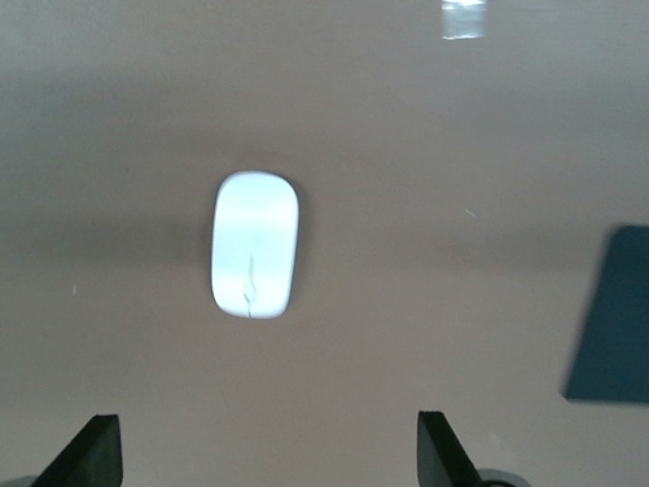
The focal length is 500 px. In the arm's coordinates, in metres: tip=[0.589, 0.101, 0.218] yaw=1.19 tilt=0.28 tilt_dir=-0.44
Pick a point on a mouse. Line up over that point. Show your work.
Mouse: pixel (257, 203)
Spot straight below the gripper: (292, 214)
Offset right in the image: about -0.025 m
Offset up in the image: about 0.008 m
Image right, in the arm's axes = (cos(yaw), sin(yaw)) = (cos(1.19), sin(1.19)) = (0.372, 0.928)
Image up, in the arm's axes = (-sin(yaw), cos(yaw)) = (-0.928, 0.372)
Move = offset right * image right + offset up * image up = -0.025 * (0.372, 0.928) + 0.008 * (-0.928, 0.372) = (-0.017, -0.020) m
Goal = tip + move = (0.589, 0.101) + (-0.017, -0.020) = (0.572, 0.081) m
Distance to move = sqrt((-0.017)^2 + (-0.020)^2) = 0.026 m
Lined up already (within 0.02 m)? 0.026 >= 0.02, so no
